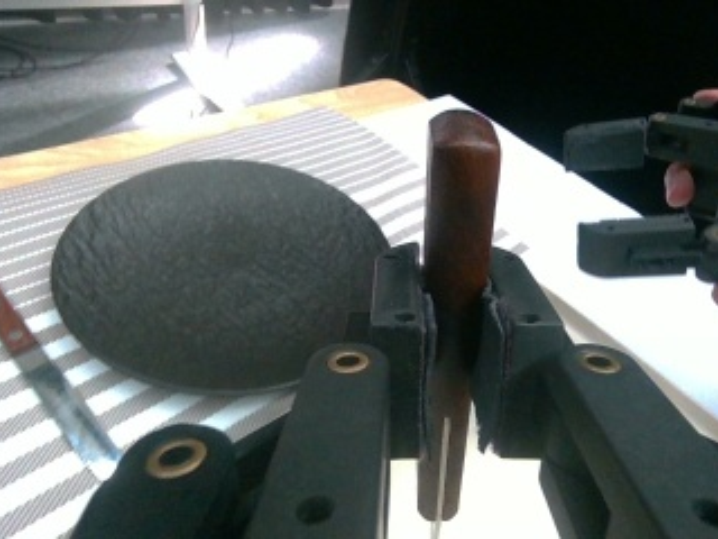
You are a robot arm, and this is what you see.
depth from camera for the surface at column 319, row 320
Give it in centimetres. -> ~31.4 centimetres
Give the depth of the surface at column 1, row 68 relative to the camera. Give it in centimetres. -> ~162.4 centimetres
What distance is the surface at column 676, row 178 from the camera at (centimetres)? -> ~23.2 centimetres
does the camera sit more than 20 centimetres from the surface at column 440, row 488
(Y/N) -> N
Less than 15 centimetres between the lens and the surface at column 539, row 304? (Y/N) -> Y
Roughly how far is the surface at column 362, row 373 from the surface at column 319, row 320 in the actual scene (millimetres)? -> ~246 millimetres
